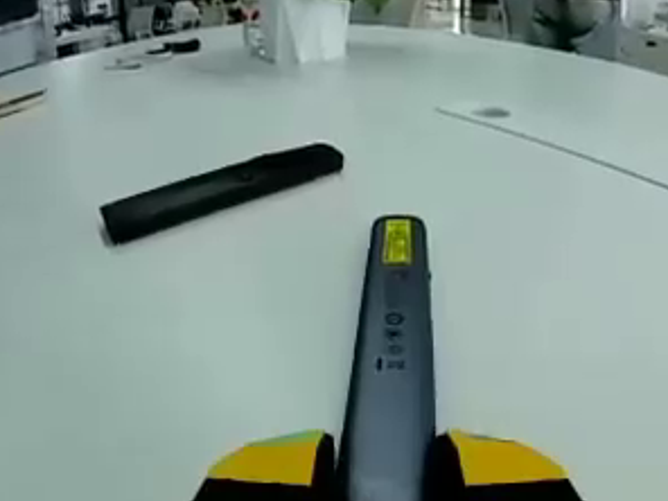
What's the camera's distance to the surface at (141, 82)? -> approximately 670 mm
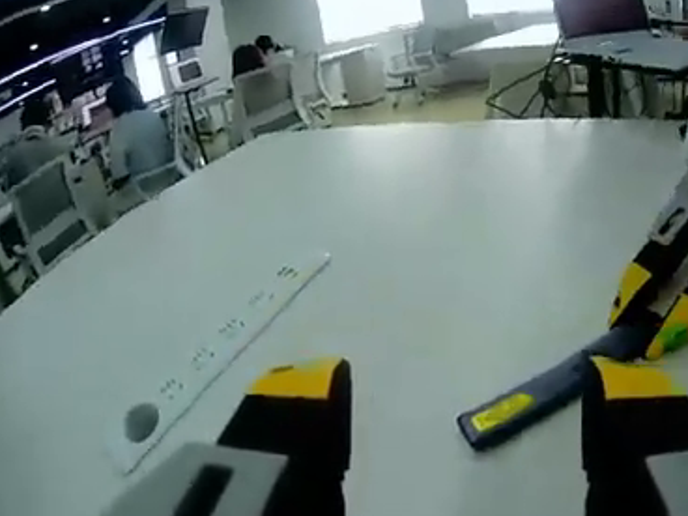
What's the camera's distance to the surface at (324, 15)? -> approximately 4728 mm
